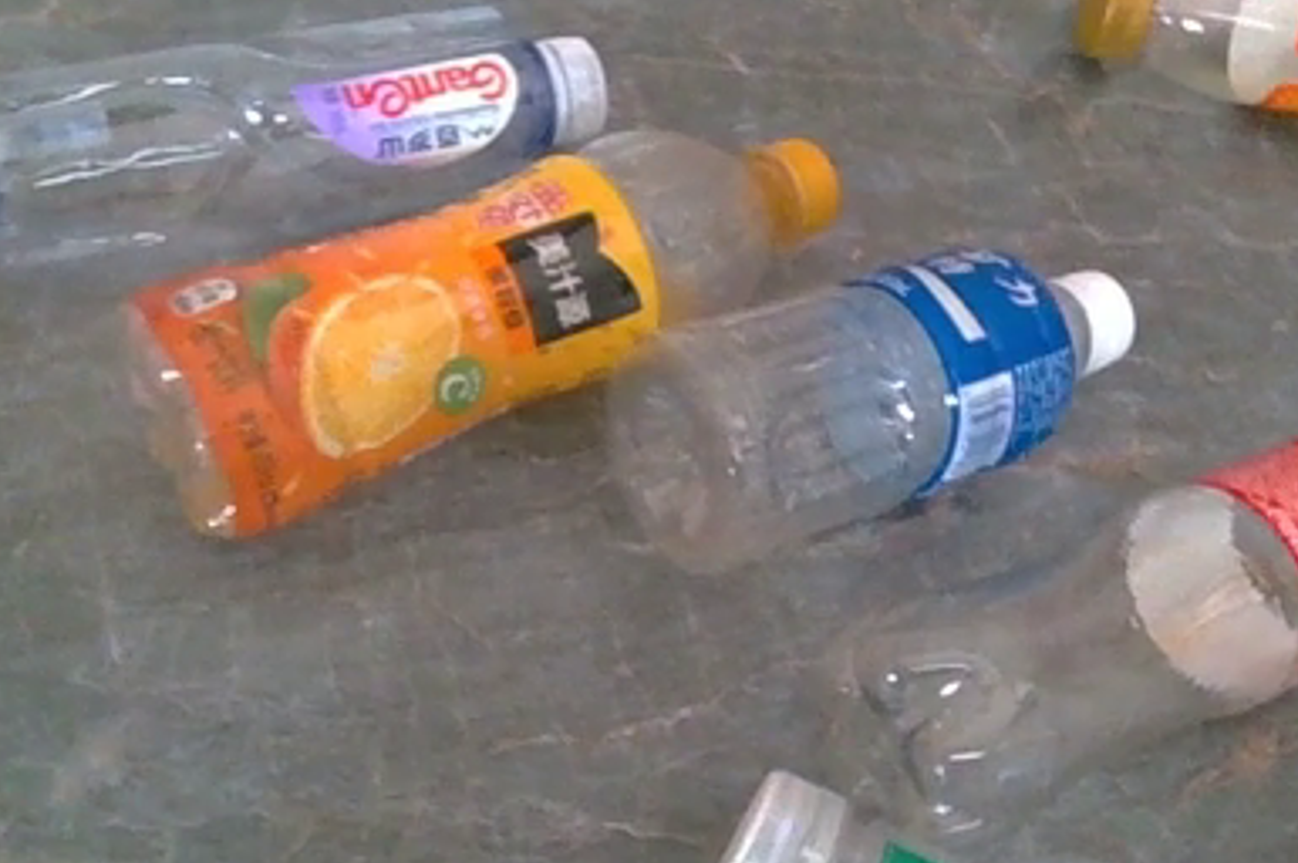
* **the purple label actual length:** 2.2 inches.
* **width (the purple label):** 1.1 inches.
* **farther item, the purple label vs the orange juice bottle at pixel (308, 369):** The purple label.
